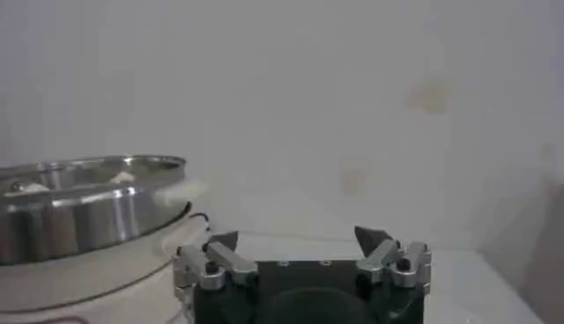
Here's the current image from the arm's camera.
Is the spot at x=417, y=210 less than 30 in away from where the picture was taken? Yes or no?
yes

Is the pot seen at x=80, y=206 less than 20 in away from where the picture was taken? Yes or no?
yes

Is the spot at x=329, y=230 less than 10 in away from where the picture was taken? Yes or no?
no

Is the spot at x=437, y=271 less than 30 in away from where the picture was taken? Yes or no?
yes

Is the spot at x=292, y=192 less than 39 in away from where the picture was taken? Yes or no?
yes

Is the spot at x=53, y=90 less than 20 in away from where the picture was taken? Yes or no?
no

